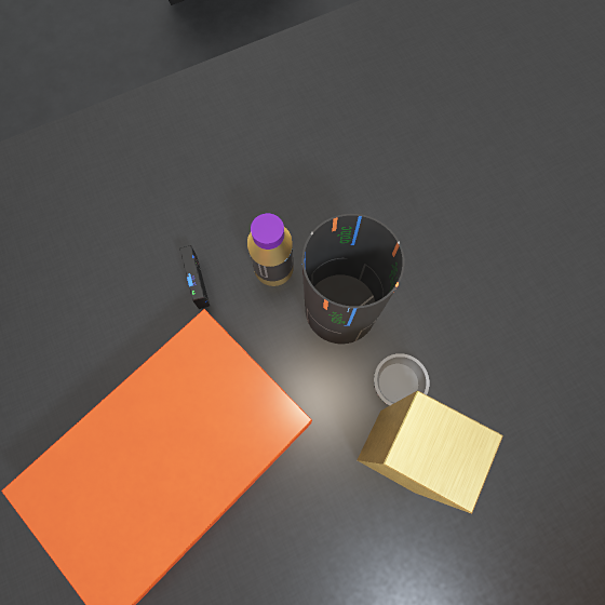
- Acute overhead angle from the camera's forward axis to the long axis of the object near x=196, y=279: 16°
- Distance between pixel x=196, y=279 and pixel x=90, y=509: 8.8 inches
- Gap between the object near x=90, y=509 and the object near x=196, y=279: 0.8 inches
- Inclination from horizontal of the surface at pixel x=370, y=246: 89°
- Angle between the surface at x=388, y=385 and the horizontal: 0°
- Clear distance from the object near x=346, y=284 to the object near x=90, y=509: 2.6 inches
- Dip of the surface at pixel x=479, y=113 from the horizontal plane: 0°
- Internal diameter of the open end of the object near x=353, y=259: 3.0 inches
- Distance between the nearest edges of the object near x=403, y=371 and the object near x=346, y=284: 1.2 inches
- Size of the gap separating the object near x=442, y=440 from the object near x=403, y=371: 0.2 inches
